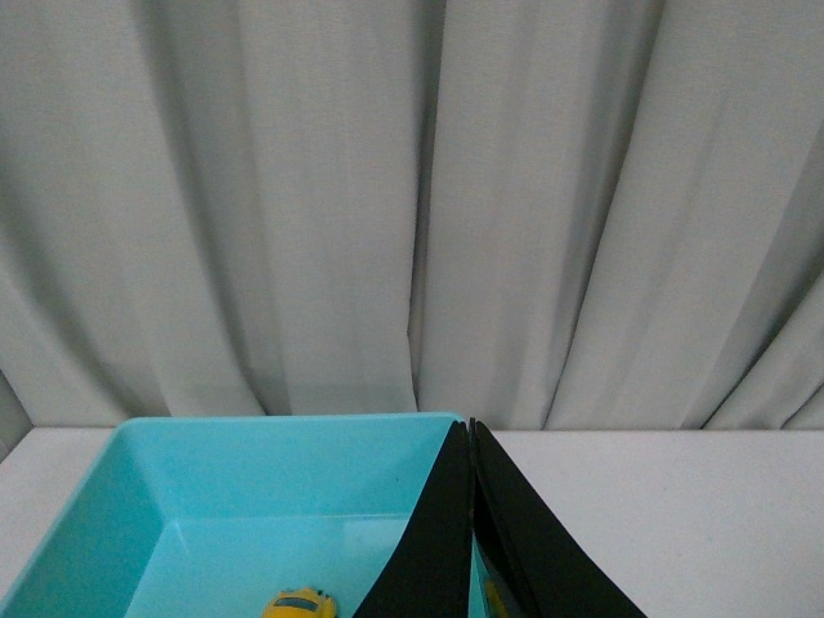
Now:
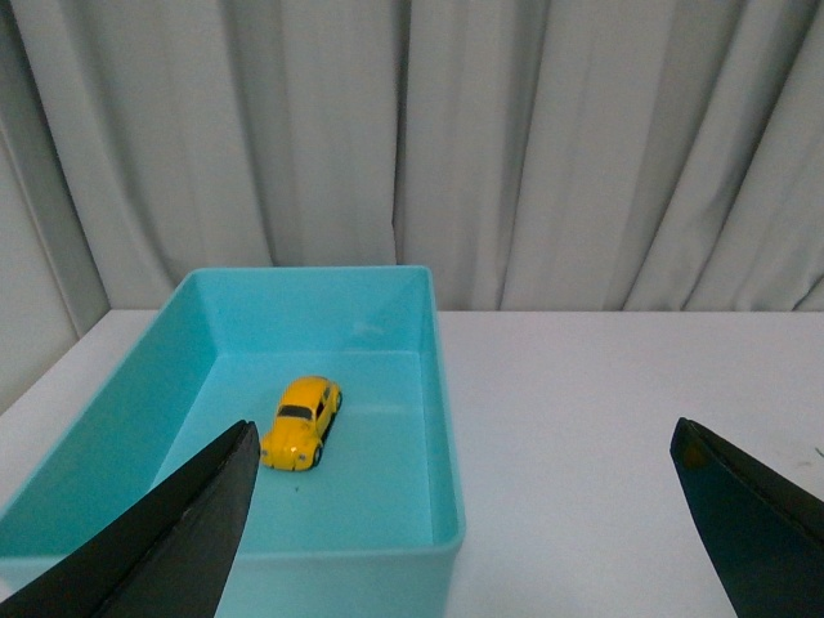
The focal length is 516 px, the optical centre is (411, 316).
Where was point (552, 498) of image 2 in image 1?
hidden
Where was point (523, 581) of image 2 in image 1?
out of view
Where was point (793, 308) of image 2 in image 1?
out of view
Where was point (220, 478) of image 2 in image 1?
on the gripper
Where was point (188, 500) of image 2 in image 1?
on the gripper
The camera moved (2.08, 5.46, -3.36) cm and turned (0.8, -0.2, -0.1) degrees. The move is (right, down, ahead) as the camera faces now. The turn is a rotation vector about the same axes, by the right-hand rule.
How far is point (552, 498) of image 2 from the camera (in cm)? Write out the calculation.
Same point in image 1: hidden, so can't triangulate
Depth by eye ≈ 40.0 cm
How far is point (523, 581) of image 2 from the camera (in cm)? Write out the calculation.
Same point in image 1: out of view, so can't triangulate
Depth by eye ≈ 34.4 cm
